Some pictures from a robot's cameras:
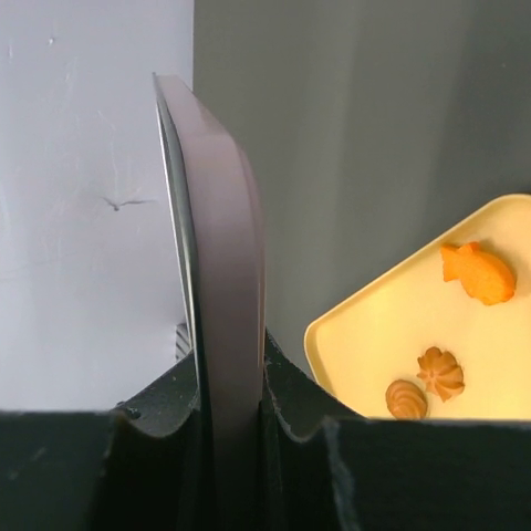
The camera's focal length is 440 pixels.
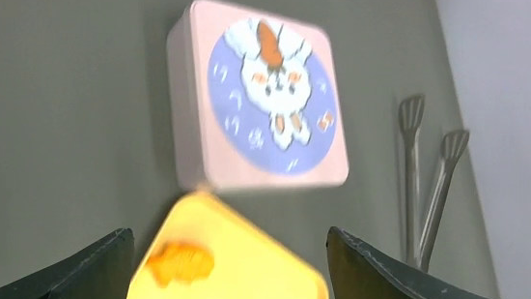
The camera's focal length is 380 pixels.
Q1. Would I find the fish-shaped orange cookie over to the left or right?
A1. left

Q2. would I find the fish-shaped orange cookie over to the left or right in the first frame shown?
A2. right

